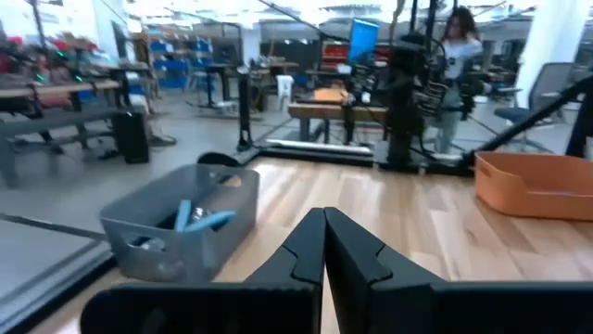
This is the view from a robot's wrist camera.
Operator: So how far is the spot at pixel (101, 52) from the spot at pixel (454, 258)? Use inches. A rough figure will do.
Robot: ~196 inches
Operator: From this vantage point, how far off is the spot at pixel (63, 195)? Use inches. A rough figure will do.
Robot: ~101 inches
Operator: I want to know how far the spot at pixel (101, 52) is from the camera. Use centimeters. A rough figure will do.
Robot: ~406 centimeters
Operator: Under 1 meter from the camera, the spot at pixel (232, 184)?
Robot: Yes
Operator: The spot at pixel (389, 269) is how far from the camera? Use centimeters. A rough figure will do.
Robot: ~6 centimeters
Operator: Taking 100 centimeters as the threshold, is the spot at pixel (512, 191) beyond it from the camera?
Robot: No
